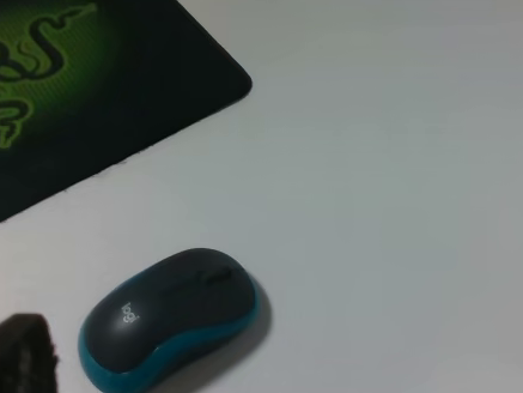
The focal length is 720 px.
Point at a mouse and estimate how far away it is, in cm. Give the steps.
Position in the image: (174, 313)
Edge pixels: (83, 367), (244, 270)
Apparent span = sqrt((244 - 83)^2 + (367 - 270)^2) = 188 px
Physical span: about 9.7 cm
Depth = focal length * physical span / apparent span = 720 * 9.7 / 188 = 37.1 cm
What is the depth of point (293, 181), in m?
0.465
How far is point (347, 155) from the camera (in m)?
0.475
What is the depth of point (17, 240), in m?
0.454
